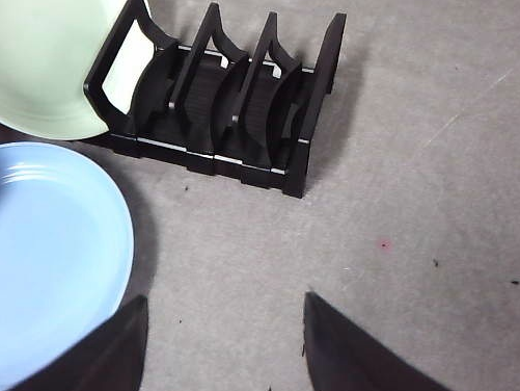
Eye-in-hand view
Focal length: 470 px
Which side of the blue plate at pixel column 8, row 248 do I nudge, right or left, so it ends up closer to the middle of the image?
left
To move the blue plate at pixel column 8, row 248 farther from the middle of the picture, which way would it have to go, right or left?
left
